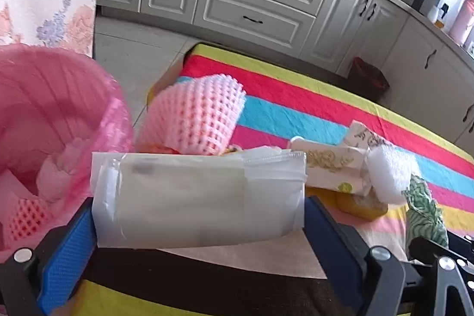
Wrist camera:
With the camera looking straight north, which compass direction, west or east, leads from the white tissue pack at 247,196 toward the white foam block at 391,167? -> east
If the white foam block at 391,167 were perfectly sharp in this shot, would any blur on the white tissue pack come from it being in front of the focus or behind the focus? -> in front of the focus
Were the white tissue pack swapped with the white foam block at 391,167, would the white tissue pack move toward the left side of the frame? -> no
For the white foam block at 391,167 and the white tissue pack to be equally far from the camera by moving only the white tissue pack, should the white tissue pack go away from the camera or toward the camera? -> away from the camera
